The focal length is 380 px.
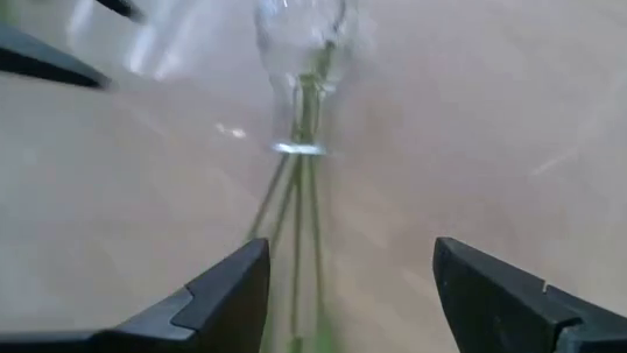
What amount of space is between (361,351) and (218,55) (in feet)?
0.889

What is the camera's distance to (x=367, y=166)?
0.281 metres

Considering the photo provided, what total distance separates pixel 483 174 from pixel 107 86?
35.5cm

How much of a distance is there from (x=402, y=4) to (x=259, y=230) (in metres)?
0.206

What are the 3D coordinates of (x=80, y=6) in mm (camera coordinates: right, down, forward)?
(-245, -179, 408)

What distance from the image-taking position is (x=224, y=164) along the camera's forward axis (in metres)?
0.325

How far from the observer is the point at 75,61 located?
19.6 centimetres

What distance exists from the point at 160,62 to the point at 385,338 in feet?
1.020

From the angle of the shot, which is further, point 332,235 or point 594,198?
point 332,235

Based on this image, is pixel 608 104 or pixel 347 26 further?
pixel 347 26

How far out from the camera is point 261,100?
0.318 metres

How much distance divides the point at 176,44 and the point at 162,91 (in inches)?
1.77

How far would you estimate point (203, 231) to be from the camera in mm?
325

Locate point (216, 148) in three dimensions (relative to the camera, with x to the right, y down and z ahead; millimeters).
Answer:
(-83, -24, 329)

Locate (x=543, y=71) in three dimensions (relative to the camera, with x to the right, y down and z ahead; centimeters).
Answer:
(15.2, -6.9, 24.6)

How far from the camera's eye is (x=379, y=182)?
0.277m

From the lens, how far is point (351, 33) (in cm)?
29.6

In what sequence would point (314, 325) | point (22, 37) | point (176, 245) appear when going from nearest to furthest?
point (22, 37)
point (314, 325)
point (176, 245)

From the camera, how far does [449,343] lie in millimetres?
248

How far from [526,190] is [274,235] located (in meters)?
0.184

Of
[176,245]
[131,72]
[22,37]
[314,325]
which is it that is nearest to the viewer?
[22,37]

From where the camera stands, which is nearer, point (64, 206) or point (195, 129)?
point (195, 129)

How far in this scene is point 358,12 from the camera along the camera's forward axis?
29.6cm
